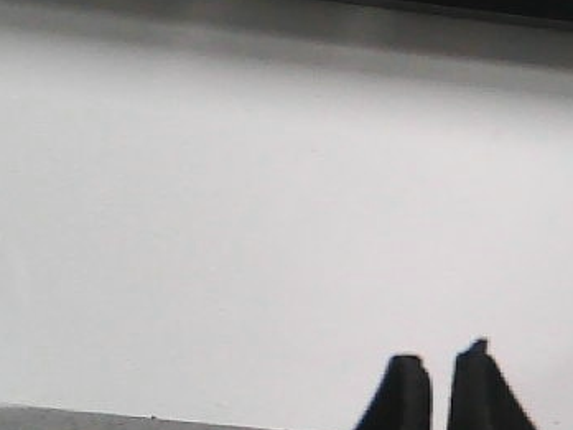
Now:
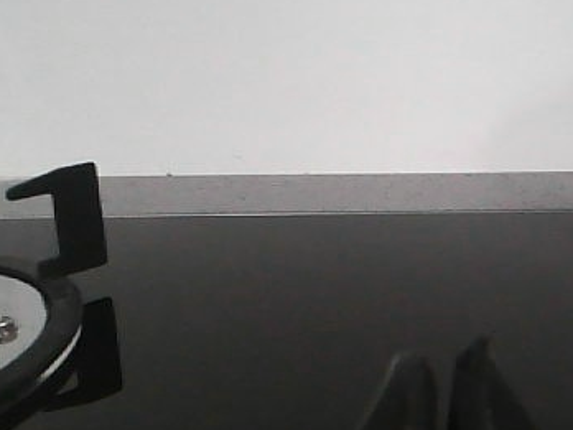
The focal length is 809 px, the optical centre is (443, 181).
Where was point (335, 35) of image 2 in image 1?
[335, 302]
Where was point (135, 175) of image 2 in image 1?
[119, 414]
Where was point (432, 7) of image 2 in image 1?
[428, 287]
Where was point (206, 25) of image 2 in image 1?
[217, 281]
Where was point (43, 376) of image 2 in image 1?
out of view
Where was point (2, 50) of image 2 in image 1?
[21, 283]
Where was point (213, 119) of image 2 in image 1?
[207, 368]
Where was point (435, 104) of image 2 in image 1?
hidden
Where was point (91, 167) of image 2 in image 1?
out of view
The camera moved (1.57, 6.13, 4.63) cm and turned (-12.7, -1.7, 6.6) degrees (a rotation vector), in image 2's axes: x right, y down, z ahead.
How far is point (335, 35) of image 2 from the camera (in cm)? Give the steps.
Same point in image 1: (335, 302)
Lens distortion: small
Without the rotation = (335, 302) rotated by (12.7, 1.7, -6.6) degrees = (364, 132)
Shift in y = 132 - 35 = 97 px
Pixels from centre = 132 - 181 = -49 px
Depth = (focal length * move down - pixels from centre * move ahead) / shift = (809 * 6.13 - (-49) * 4.63) / 97 = (4959.17 - (-226.87)) / 97 = 5186.04 / 97 = 53.5 cm
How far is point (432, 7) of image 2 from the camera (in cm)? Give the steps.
Same point in image 1: (428, 287)
Lens distortion: small
Without the rotation = (428, 287) rotated by (12.7, 1.7, -6.6) degrees = (454, 107)
Shift in y = 107 - 7 = 100 px
Pixels from centre = 107 - 181 = -74 px
Depth = (focal length * move down - pixels from centre * move ahead) / shift = (809 * 6.13 - (-74) * 4.63) / 100 = (4959.17 - (-342.62)) / 100 = 5301.79 / 100 = 53.0 cm
